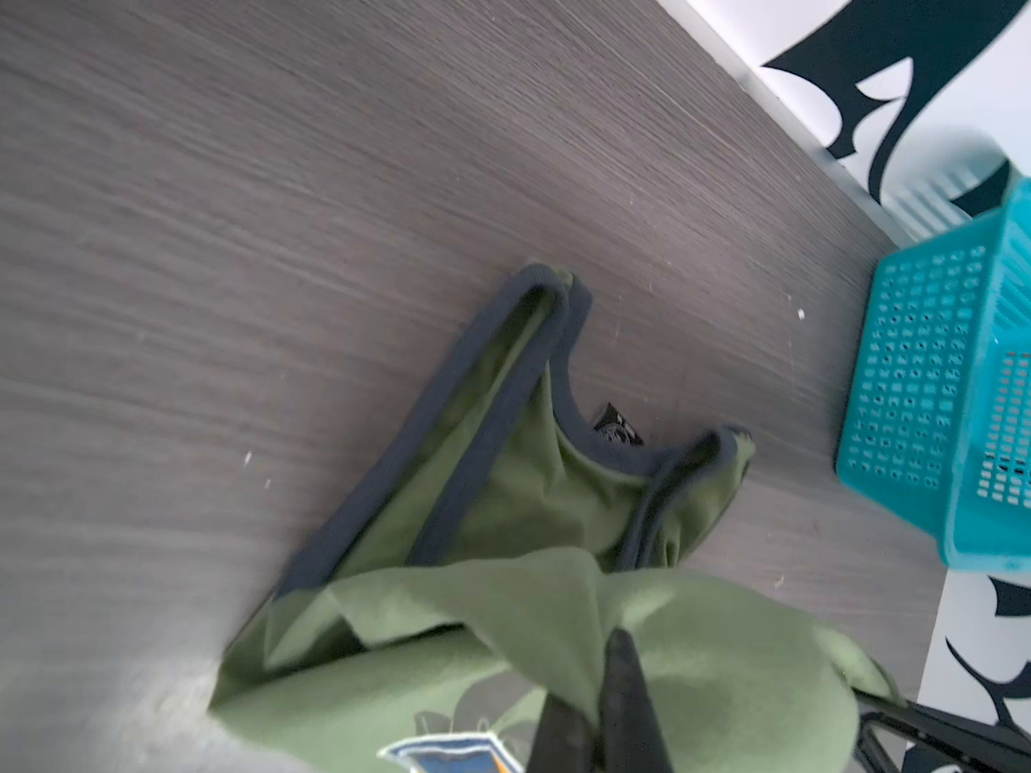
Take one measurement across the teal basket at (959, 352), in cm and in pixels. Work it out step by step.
Actual span ≈ 26.0 cm
Edges: (949, 566), (1027, 179)
Span in pixels = √((1027 - 949)² + (566 - 179)²) = 395 px
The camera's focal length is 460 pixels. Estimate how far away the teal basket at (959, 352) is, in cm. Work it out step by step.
Distance = focal length · actual span / span in pixels = 460 · 26.0 / 395 = 30.3 cm
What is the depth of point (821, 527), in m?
0.42
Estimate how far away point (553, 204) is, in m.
0.25
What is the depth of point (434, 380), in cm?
22.9
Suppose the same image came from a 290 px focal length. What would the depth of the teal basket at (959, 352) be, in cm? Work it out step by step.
Distance = focal length · actual span / span in pixels = 290 · 26.0 / 395 = 19.1 cm
